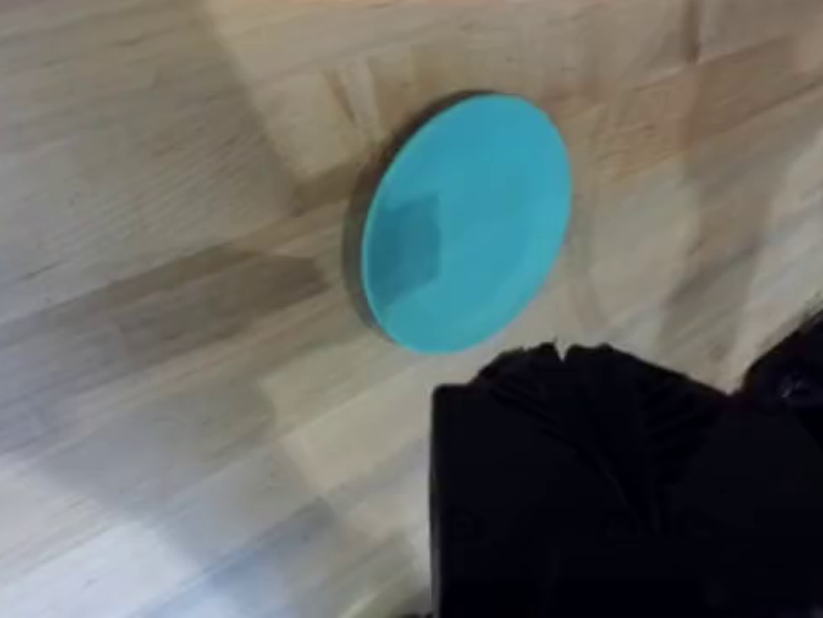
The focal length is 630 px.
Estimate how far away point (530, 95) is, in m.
0.267
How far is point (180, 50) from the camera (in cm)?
17.9
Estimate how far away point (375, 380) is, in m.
0.282
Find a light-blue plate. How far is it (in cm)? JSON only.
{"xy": [466, 221], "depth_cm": 26.8}
